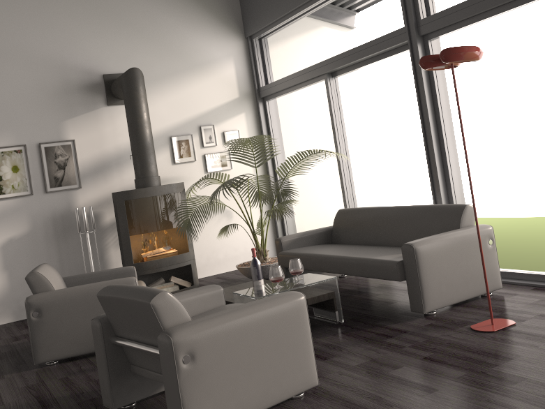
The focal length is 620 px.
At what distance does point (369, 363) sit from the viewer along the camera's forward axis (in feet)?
12.1

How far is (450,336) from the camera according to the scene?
155 inches

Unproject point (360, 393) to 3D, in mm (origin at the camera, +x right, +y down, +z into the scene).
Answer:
(451, 966, 3235)

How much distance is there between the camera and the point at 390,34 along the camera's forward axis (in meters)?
5.86

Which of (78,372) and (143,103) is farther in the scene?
(143,103)

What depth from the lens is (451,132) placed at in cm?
568

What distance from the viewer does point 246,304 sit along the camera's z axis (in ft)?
10.4

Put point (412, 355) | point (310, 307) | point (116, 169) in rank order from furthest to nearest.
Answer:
point (116, 169), point (310, 307), point (412, 355)

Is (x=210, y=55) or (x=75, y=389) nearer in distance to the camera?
(x=75, y=389)

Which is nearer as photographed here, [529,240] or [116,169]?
[529,240]

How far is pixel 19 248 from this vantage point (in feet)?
22.9

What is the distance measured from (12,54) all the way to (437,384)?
595 cm

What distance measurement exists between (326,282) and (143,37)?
4.47m

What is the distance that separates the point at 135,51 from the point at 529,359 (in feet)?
19.5

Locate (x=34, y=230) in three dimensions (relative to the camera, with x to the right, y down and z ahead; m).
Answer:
(-2.68, 0.29, 7.04)

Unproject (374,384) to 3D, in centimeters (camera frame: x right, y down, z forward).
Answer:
(54, 95, 333)

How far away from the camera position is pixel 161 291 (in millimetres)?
2996

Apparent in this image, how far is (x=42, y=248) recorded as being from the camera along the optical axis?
23.2ft

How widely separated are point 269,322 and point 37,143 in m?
4.91

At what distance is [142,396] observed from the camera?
141 inches

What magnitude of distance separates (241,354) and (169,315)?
1.30 feet

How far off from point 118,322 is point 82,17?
5.11m

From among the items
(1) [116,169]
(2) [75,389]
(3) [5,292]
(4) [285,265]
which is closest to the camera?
(2) [75,389]
